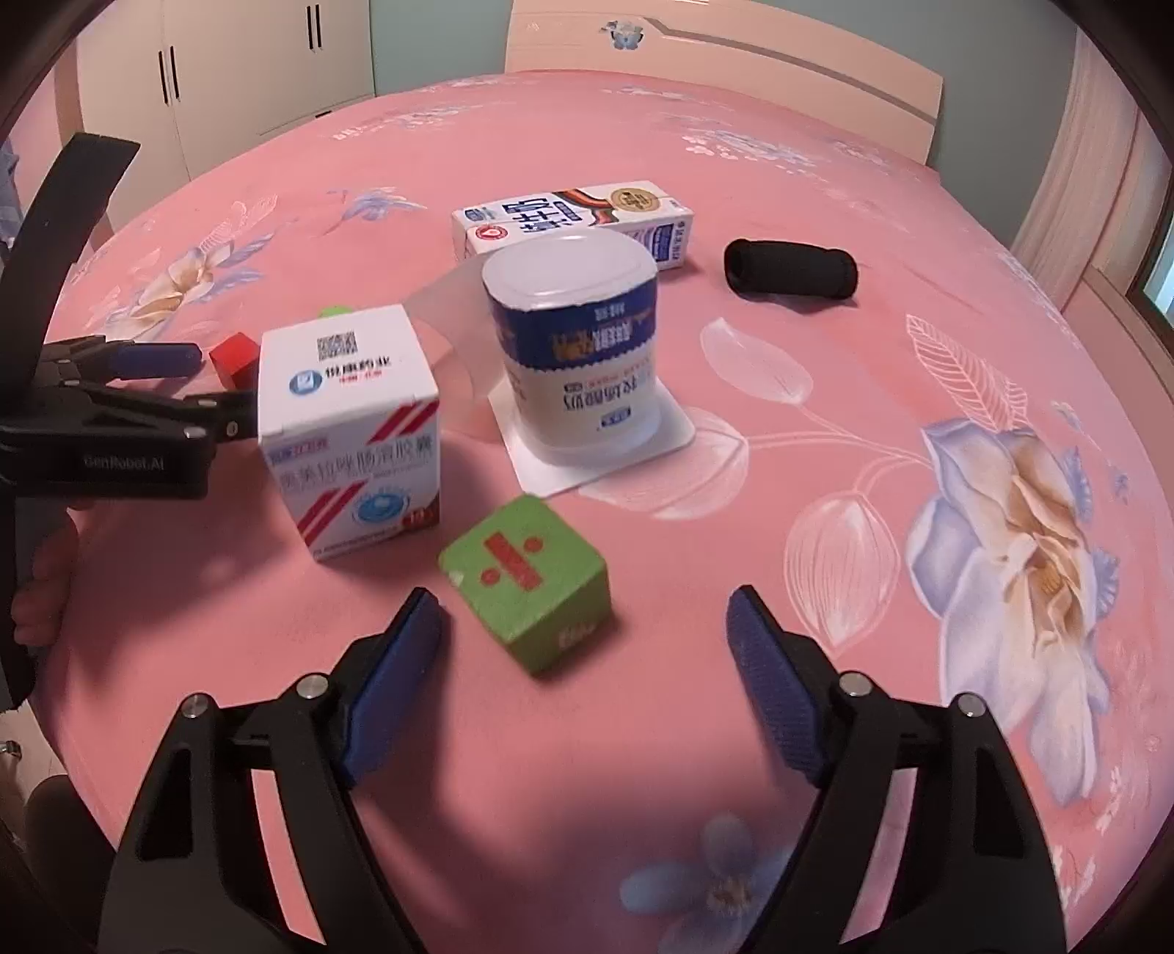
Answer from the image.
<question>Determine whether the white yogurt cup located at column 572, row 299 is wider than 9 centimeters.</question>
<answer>No</answer>
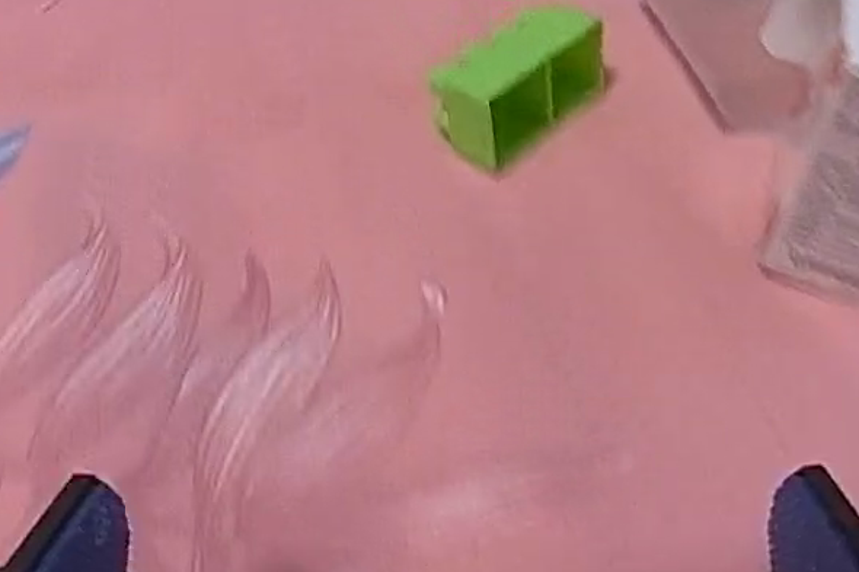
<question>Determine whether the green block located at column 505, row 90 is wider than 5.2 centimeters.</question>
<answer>No</answer>
